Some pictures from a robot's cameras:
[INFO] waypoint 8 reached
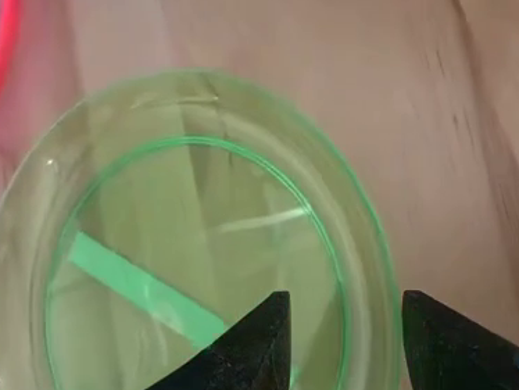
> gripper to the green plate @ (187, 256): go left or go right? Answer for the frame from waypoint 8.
left
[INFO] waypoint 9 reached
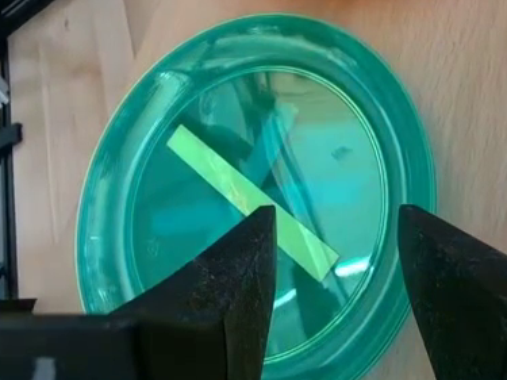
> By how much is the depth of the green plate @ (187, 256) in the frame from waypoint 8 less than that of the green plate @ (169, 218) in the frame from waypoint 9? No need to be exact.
44 millimeters
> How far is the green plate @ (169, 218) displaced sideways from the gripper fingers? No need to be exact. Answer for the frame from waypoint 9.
left 69 millimeters
